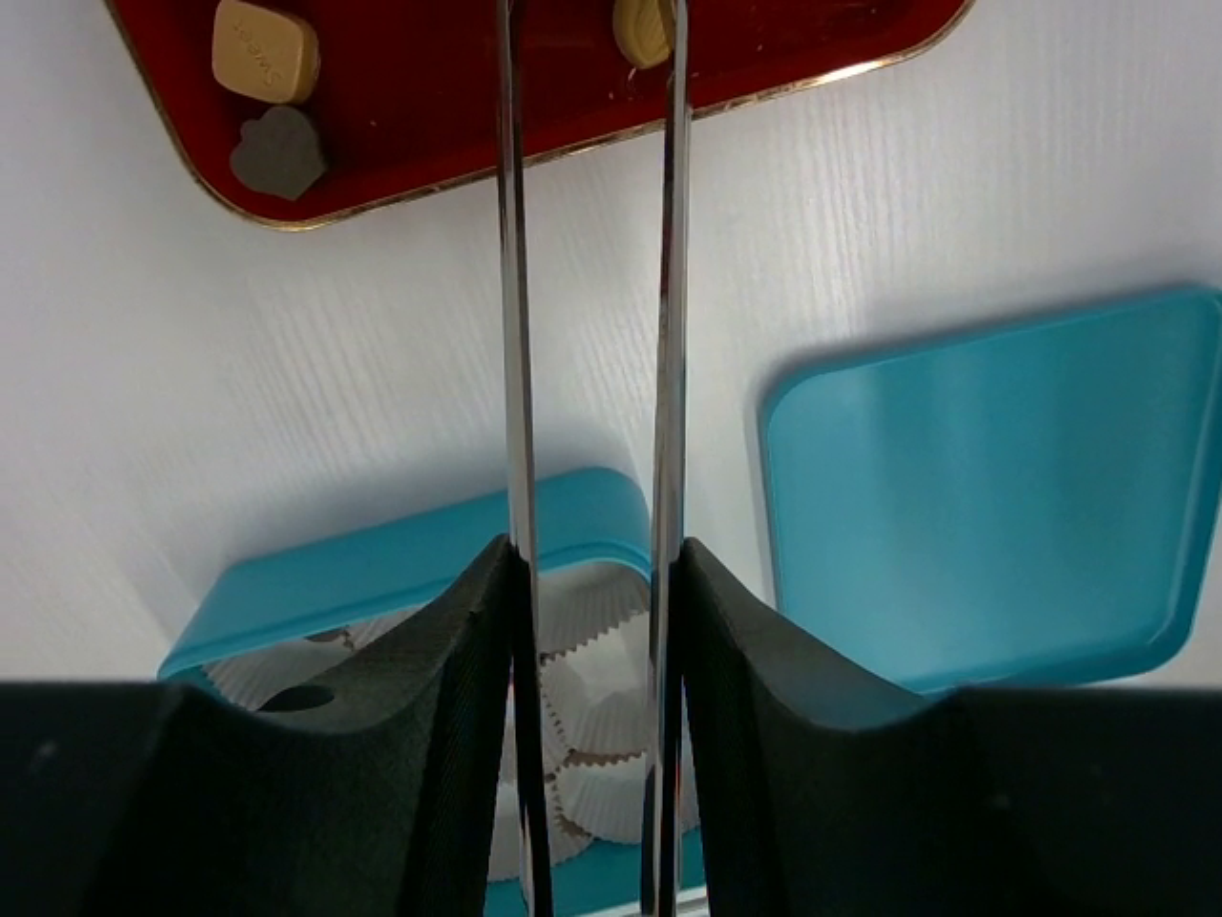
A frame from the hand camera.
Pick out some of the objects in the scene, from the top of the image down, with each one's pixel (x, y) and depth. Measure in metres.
- yellow chocolate: [270, 56]; 0.211 m
- red tray: [403, 102]; 0.228 m
- gray chocolate: [279, 153]; 0.218 m
- blue plastic lid: [1039, 499]; 0.313 m
- white paper cup: [577, 604]; 0.298 m
- white paper cup: [596, 690]; 0.319 m
- white paper cup: [556, 747]; 0.320 m
- white paper cup: [606, 797]; 0.336 m

